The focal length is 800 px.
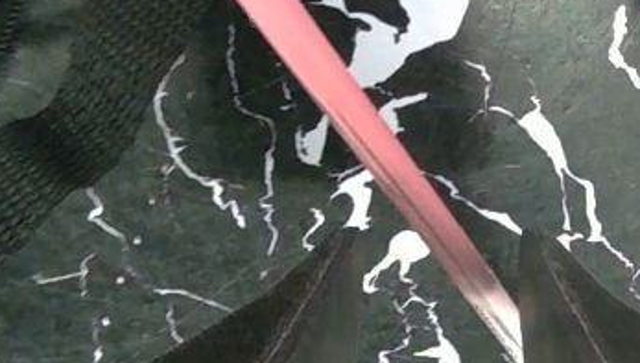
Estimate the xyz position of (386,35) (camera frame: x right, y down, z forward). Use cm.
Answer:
(1.3, -2.7, 14.6)

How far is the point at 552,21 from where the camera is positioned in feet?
0.47

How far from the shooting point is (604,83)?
15.3 centimetres

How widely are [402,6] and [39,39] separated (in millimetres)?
64

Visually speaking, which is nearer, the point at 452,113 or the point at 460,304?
the point at 452,113

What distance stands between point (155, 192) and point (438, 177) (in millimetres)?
57

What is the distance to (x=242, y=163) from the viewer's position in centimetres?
16.2

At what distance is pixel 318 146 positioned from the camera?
160 mm

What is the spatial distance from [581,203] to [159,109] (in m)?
0.09

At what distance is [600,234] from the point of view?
17.5cm

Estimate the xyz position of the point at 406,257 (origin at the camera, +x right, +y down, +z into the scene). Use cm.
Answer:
(2.0, 1.7, 17.7)

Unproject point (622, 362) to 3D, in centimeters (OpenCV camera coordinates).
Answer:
(3.2, 1.9, 8.1)

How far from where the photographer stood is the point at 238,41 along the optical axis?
0.482 feet

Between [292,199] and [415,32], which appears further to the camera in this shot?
[292,199]

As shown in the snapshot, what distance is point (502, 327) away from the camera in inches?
6.80

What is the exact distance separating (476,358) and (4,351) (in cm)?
10.8

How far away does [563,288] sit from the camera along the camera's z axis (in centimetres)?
10.6

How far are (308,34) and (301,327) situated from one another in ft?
0.14

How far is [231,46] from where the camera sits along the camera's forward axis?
148 mm

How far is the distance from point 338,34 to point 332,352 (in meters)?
0.06

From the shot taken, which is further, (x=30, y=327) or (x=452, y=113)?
(x=30, y=327)
